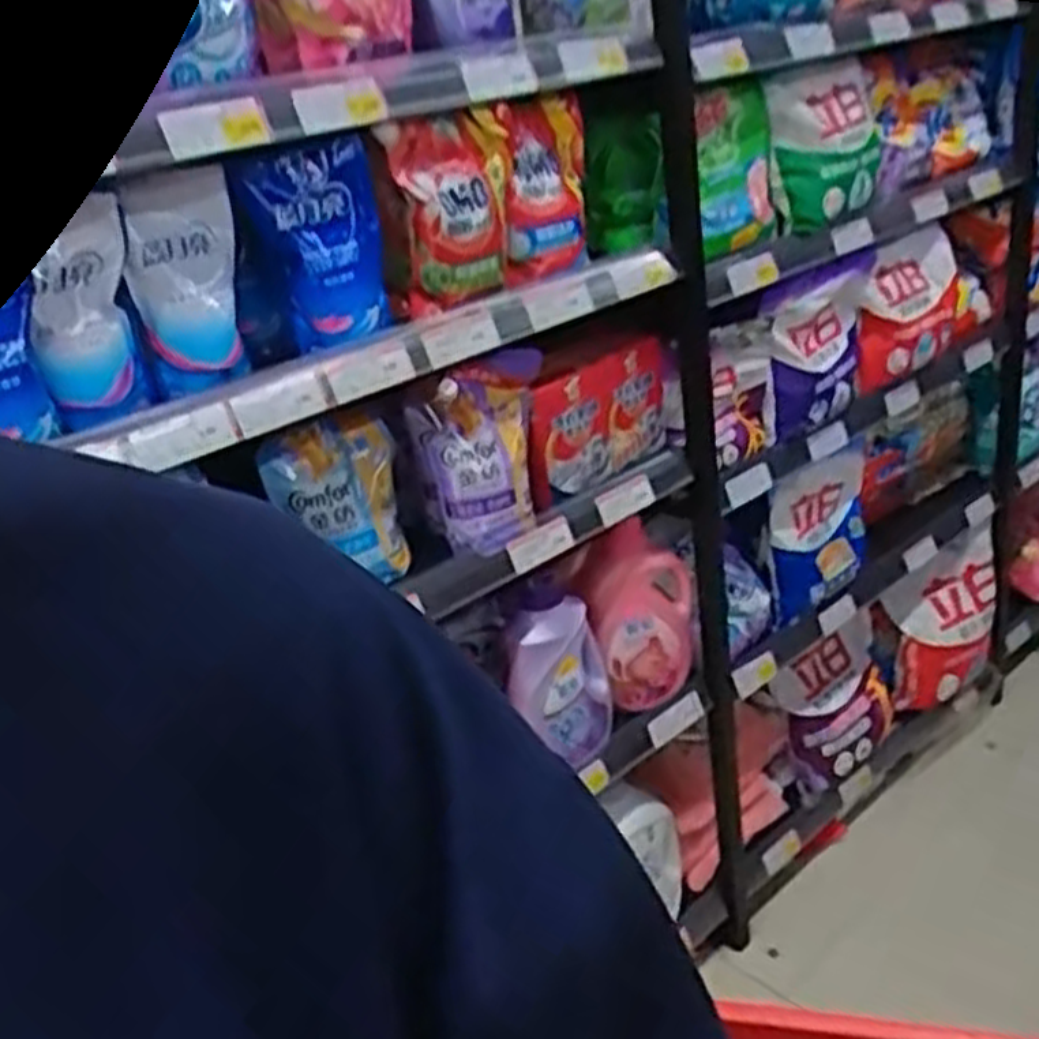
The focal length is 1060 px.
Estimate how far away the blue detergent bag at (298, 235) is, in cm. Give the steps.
Opposite edges: (292, 146), (321, 350)
Real span ≈ 20.6 cm
Span in the image = √((321 - 292)² + (350 - 146)²) = 206 px
Depth = focal length · real span / span in the image = 1060 · 20.6 / 206 = 106.0 cm
